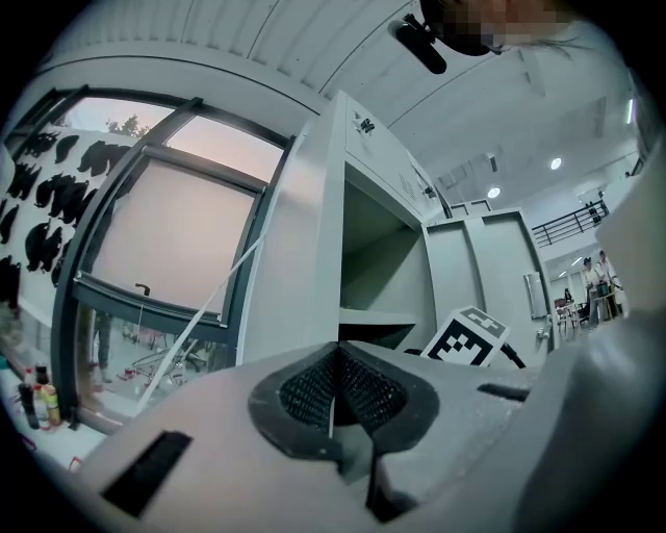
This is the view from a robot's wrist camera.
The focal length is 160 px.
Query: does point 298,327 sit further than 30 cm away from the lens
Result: No.
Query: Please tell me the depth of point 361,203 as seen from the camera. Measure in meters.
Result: Estimated at 0.337 m.
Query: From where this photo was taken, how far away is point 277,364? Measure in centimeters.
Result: Its depth is about 7.4 cm.
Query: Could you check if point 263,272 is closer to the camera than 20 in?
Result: Yes.
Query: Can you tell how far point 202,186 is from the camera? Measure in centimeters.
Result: Close to 74.0 cm.
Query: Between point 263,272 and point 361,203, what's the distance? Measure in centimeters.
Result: My estimate is 29.0 cm.
